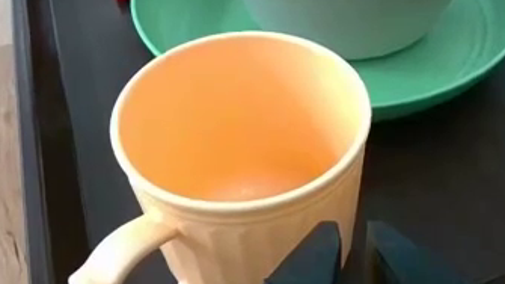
Q: how far left or right do the fingers have to go to be in line with the mug at (243,174)
Reply in plain English.
A: That's 1.7 in to the left.
Q: Along the approach axis only, how far from the fingertips to the mug at (243,174)? Reply in plain English.
A: 4.8 in forward.
